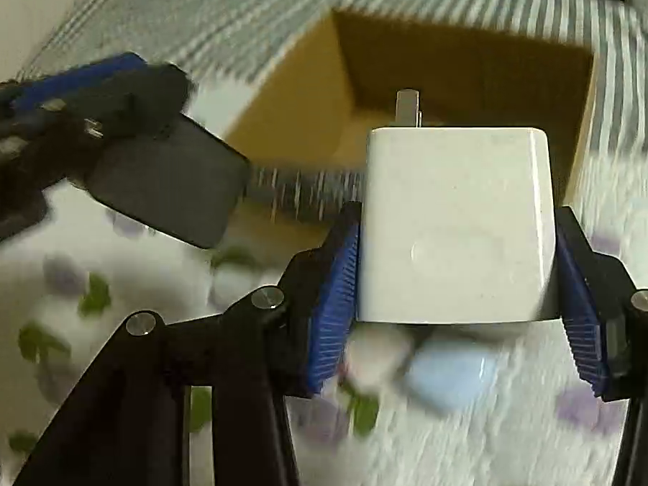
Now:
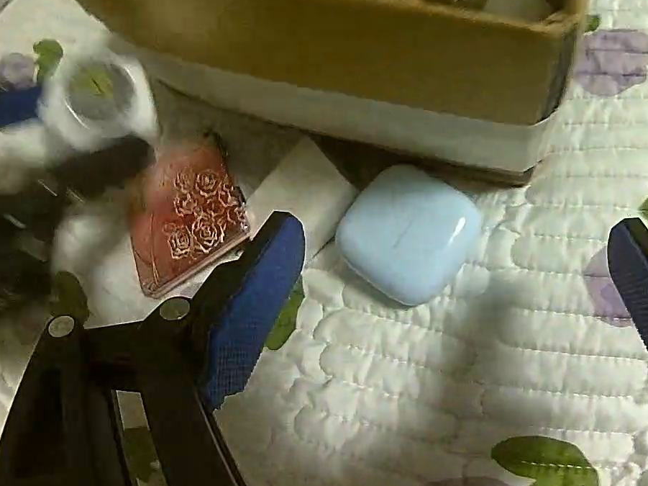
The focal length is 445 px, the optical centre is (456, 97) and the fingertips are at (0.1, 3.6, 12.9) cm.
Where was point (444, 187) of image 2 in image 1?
[472, 342]
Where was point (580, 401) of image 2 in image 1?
[546, 471]
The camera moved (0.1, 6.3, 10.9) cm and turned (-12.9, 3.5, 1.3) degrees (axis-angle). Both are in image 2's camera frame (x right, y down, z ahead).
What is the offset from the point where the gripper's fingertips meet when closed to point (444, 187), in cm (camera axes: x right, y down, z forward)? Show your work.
Same point in image 1: (472, 342)
Lens distortion: too large to triangulate
Estimated depth ≈ 16.8 cm
Right of the camera = (x - centre x) · depth / focal length = (444 - 456) · 16.8 / 445 = -0.5 cm
Down from the camera = (y - centre y) · depth / focal length = (187 - 97) · 16.8 / 445 = 3.4 cm
From the fingertips = (right, down, depth) - fingertips = (-0.5, 3.4, 16.8) - (0.1, 3.6, 12.9) = (-0.6, -0.2, 3.9) cm
Between the fingers? no
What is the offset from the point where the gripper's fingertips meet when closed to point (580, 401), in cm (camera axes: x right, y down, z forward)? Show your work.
Same point in image 1: (546, 471)
Lens distortion: too large to triangulate
Estimated depth ≈ 12.5 cm
Right of the camera ≈ 4.3 cm
Down from the camera ≈ 10.6 cm
From the fingertips = (right, down, depth) - fingertips = (4.3, 10.6, 12.5) - (0.1, 3.6, 12.9) = (4.2, 7.0, -0.4) cm
Between the fingers? no
